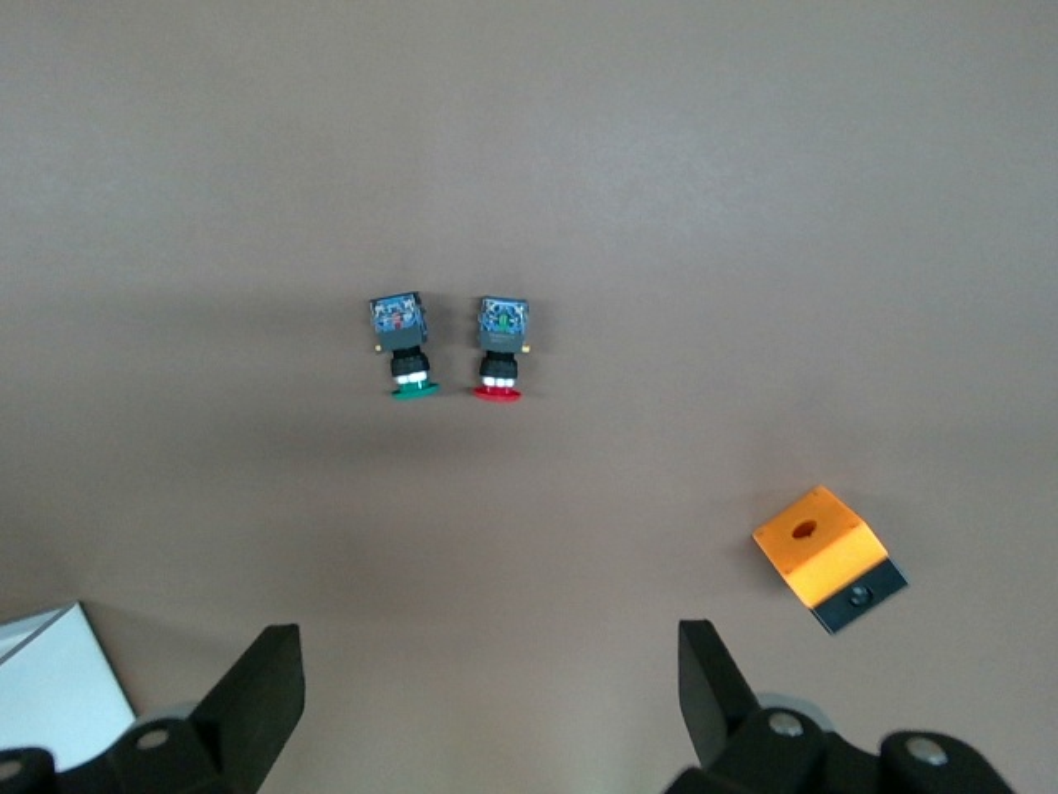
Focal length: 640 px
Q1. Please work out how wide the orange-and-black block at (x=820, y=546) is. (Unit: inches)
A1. 2.8 inches

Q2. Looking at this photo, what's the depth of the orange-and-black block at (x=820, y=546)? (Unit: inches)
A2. 18.8 inches

